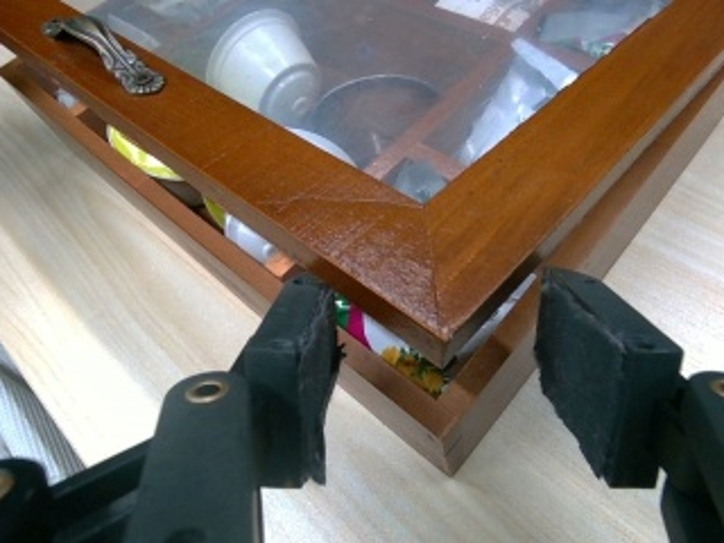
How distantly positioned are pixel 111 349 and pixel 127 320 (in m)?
0.01

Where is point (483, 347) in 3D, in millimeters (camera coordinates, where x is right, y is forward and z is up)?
(25, 98, -15)

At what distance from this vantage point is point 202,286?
20.7 centimetres

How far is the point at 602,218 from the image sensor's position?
114 mm

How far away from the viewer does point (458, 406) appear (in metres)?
0.11

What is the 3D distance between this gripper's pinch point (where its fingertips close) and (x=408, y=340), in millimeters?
27

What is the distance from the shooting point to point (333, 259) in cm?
9.0

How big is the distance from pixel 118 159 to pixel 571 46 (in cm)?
16.5

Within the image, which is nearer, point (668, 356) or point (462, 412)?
point (668, 356)

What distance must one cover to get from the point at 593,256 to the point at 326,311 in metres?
0.07

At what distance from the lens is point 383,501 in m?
0.15

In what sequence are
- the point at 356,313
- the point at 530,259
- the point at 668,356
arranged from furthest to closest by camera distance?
the point at 356,313 > the point at 530,259 > the point at 668,356

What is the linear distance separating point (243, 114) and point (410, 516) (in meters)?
0.12

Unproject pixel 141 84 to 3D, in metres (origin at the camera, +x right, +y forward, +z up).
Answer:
(-0.061, 0.140, 0.052)

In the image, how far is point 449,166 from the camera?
0.482 ft

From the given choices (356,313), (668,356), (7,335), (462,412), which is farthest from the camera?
(7,335)

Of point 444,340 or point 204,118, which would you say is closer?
point 444,340

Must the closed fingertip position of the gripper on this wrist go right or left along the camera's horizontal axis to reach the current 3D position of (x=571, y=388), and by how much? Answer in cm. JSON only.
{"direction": "right", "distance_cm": 1.9}

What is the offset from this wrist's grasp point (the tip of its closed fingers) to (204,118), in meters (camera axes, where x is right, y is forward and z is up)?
(-0.056, 0.015, 0.045)

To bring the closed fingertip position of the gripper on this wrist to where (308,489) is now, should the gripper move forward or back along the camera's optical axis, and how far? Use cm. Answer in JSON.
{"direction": "forward", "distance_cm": 4.4}

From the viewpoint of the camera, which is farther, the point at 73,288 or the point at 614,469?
the point at 73,288

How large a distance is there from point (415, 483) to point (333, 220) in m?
0.10

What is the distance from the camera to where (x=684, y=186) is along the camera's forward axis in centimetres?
18.8

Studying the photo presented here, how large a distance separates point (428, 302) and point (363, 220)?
22mm

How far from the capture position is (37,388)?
19.7 cm

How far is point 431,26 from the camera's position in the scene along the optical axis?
19.1 centimetres

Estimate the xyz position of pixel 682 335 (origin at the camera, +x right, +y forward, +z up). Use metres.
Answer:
(0.107, 0.157, -0.022)
